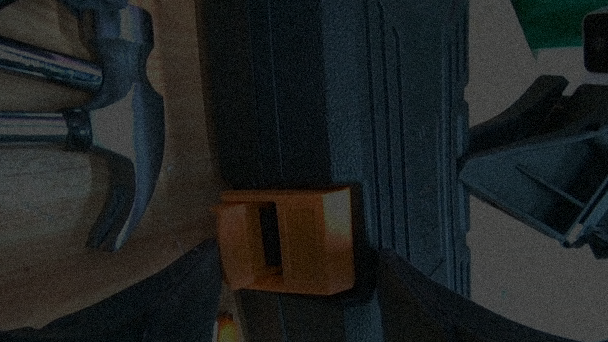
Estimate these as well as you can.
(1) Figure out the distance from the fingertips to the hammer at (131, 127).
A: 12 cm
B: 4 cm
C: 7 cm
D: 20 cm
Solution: C
